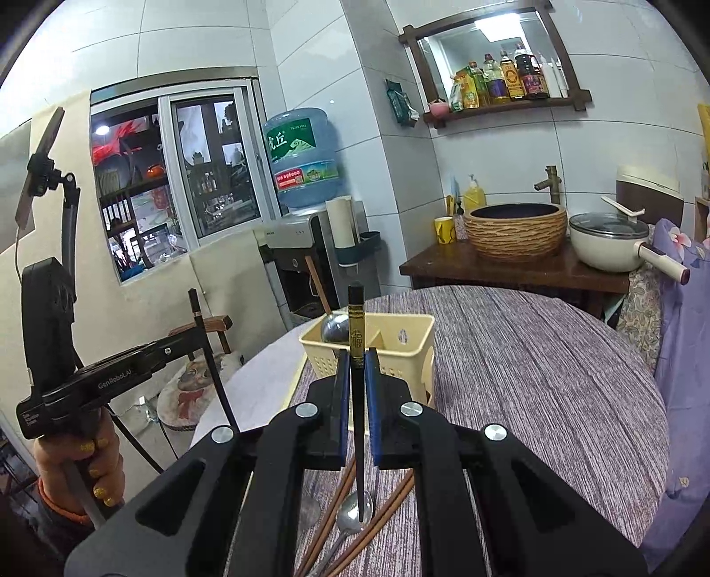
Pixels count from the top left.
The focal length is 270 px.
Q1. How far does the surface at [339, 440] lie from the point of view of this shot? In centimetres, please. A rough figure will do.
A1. 7 centimeters.

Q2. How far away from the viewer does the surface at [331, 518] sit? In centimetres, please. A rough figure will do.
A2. 21 centimeters.

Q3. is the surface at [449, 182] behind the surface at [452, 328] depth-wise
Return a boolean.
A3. True

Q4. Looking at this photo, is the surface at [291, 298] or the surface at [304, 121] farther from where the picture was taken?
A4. The surface at [291, 298].

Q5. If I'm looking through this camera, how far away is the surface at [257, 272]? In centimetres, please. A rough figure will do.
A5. 111 centimeters.

